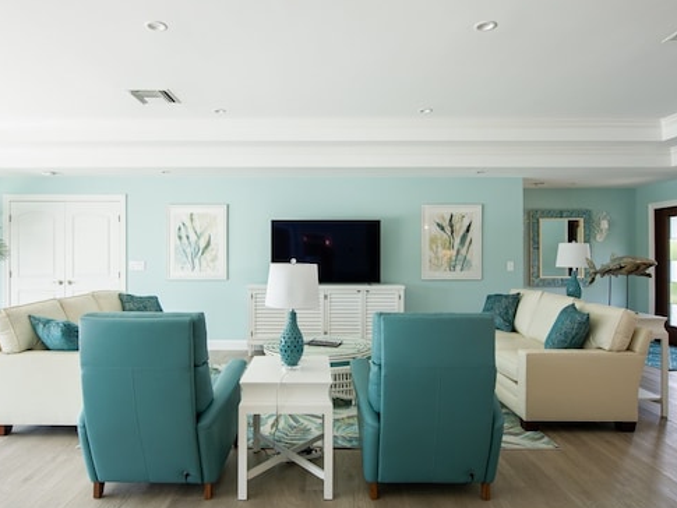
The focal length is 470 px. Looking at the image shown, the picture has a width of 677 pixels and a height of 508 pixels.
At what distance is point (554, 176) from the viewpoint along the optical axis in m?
5.98

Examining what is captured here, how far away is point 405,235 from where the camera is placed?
6118 mm

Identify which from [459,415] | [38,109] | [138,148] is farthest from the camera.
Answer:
[138,148]

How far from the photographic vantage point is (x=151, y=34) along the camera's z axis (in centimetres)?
287

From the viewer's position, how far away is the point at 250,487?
2.50 meters

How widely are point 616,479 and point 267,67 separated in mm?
3451

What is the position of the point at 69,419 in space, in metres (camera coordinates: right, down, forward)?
(-1.90, 1.17, 3.13)

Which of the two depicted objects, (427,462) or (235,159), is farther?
(235,159)

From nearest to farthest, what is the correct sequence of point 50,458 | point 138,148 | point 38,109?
point 50,458
point 38,109
point 138,148

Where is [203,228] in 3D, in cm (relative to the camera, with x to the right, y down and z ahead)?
(-178, -34, 595)

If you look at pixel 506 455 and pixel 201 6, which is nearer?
pixel 201 6

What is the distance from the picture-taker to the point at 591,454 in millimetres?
3141

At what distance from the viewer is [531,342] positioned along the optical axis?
450 centimetres

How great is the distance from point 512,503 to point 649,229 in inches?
255

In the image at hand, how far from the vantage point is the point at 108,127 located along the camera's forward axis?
4.76 metres

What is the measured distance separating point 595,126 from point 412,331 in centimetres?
398

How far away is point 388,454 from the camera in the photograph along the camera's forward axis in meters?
2.36

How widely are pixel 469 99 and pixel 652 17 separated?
154 cm

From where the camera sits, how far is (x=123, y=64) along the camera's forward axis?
3308mm

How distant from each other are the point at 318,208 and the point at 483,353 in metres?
3.99

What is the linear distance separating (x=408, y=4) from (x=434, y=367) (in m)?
1.96

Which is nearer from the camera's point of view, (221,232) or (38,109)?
(38,109)

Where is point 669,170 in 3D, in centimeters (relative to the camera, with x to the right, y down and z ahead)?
(391, -99, 593)
